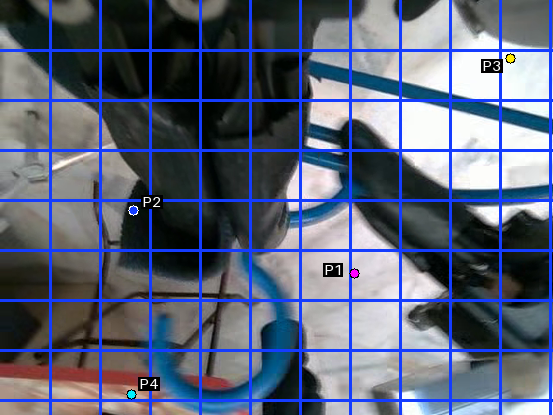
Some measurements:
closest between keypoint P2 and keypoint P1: Keypoint P2.
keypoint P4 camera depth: 43.8cm.
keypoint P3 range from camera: 75.1cm.
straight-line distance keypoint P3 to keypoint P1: 70.7cm.
